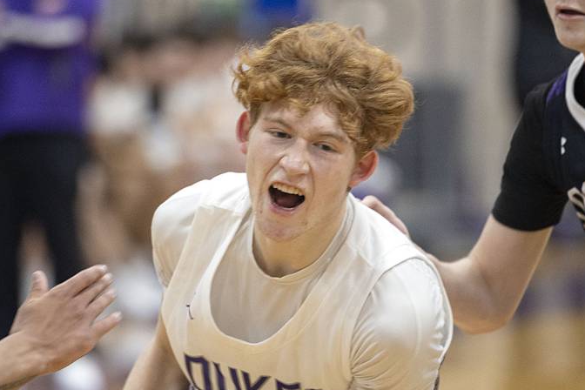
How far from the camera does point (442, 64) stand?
2819cm

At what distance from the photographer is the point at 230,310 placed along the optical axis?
6.32m

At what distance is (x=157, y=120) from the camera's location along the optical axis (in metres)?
22.8

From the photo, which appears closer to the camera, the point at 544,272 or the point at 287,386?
the point at 287,386

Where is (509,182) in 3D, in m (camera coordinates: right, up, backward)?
(0.47, 0.03, -7.23)

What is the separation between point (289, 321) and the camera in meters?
6.13

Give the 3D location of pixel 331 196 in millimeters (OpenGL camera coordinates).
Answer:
(70, -2, -6039)

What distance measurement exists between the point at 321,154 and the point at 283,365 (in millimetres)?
435

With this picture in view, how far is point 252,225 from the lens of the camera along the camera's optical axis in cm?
640

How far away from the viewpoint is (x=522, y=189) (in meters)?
7.18

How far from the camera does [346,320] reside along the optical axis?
6.06m

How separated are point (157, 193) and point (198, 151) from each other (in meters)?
0.44

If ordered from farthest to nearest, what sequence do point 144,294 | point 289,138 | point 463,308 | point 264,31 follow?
point 264,31, point 144,294, point 463,308, point 289,138

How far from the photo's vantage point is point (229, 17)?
25.0m

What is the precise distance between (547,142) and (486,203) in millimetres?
22775

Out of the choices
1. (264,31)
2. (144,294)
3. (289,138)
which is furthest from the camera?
(264,31)

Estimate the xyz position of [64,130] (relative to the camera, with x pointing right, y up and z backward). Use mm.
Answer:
(-1101, 314, -16124)

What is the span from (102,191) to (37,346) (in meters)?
15.2

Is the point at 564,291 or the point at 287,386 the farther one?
the point at 564,291

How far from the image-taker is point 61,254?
1591 cm

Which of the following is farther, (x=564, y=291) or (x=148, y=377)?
(x=564, y=291)

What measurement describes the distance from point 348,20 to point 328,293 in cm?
2151

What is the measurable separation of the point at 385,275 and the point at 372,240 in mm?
180
